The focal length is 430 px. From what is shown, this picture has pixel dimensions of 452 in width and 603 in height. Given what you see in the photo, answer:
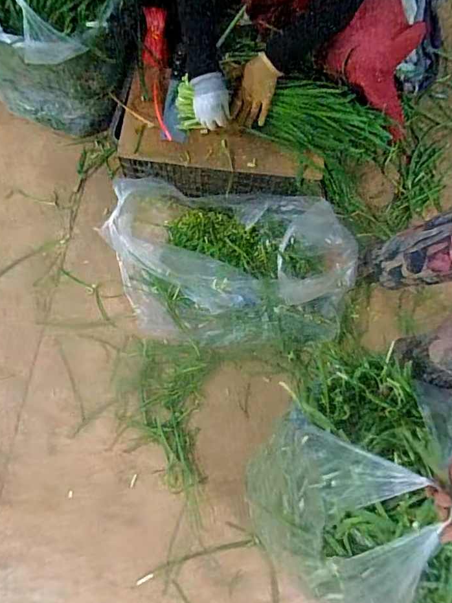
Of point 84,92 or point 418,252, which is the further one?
point 84,92

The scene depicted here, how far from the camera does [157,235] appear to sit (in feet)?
4.39

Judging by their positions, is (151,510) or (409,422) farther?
(151,510)

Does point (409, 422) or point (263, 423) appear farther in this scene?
point (263, 423)

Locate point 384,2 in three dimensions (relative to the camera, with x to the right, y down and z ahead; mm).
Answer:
(646, -1218, 1648)

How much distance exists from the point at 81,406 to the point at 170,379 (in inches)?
9.91

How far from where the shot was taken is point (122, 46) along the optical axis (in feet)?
3.60

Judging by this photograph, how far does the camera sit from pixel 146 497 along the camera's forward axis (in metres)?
1.19

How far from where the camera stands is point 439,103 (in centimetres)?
146.6

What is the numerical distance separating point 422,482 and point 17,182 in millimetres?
1339

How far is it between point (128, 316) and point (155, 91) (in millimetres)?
626

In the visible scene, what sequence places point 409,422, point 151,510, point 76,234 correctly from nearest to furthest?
point 409,422 < point 151,510 < point 76,234

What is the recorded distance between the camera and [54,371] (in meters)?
1.24

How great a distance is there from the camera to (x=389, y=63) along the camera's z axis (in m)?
0.99

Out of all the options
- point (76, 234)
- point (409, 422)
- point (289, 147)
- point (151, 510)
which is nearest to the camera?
point (409, 422)

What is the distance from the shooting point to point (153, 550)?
1.18m

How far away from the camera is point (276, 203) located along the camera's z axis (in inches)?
47.14

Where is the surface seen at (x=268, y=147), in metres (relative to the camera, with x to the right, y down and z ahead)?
(0.109, -0.395, 1.073)

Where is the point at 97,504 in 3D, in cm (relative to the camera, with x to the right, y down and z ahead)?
(-33.4, 52.3, 118.5)

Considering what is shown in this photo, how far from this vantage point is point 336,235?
1.07 metres

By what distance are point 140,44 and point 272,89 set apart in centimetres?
42.8

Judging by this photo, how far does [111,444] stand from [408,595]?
2.546ft

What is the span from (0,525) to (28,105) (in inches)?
45.83
